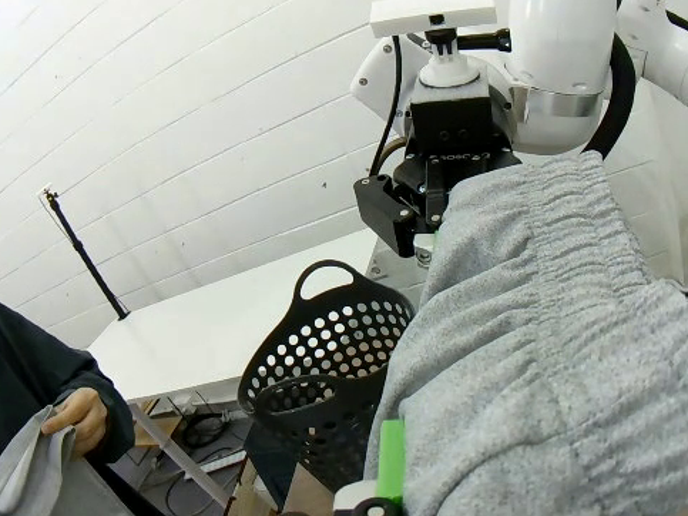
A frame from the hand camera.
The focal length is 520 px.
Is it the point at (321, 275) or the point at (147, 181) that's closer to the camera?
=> point at (321, 275)
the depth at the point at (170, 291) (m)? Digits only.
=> 2.14
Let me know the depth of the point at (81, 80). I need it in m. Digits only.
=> 1.77
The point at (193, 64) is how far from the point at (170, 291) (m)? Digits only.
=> 0.96
